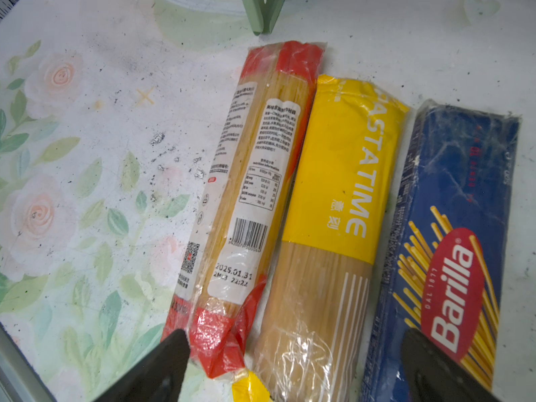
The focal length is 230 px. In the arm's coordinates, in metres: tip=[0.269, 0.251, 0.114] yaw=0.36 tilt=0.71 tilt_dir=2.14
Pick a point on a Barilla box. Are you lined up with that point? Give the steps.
Barilla box: at (445, 256)
Spot straight below the gripper: (309, 311)
Gap right in the picture: about 0.091 m
Gap up in the picture: about 0.035 m
Picture right, in the arm's axes = (cos(yaw), sin(yaw)) = (cos(0.36), sin(0.36)) = (0.936, 0.352)
Picture up, in the arm's axes = (-sin(yaw), cos(yaw)) = (-0.352, 0.936)
Move = gap right * picture right + gap up * picture up = 0.091 * (0.936, 0.352) + 0.035 * (-0.352, 0.936) = (0.073, 0.065) m
Target = tip + move = (0.269, 0.251) + (0.073, 0.065) = (0.342, 0.316) m
Distance to move = sqrt(0.073^2 + 0.065^2) = 0.098 m
Lined up (within 0.02 m)? 0.098 >= 0.02, so no
